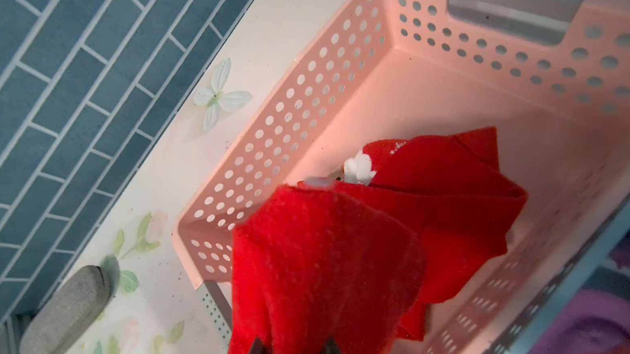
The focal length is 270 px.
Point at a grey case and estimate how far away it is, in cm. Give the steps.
Position in the image: (66, 319)
Opposite edges: (47, 302), (83, 332)
Size in the image = √((83 - 47)² + (332 - 302)²) = 47 px
Physical size ≈ 6.3 cm
Depth = focal length × physical size / size in the image = 270 × 6.3 / 47 = 36.2 cm
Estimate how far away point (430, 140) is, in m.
0.194
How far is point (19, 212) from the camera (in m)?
0.418
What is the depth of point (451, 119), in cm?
24.7
